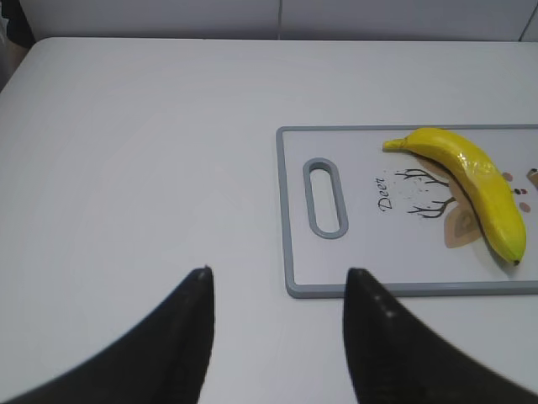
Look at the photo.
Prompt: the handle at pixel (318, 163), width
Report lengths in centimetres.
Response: about 4 centimetres

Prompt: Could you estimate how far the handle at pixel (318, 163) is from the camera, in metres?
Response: about 0.49 metres

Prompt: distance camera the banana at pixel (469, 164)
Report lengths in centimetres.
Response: about 44 centimetres

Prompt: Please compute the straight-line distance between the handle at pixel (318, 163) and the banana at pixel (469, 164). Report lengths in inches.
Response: about 6 inches

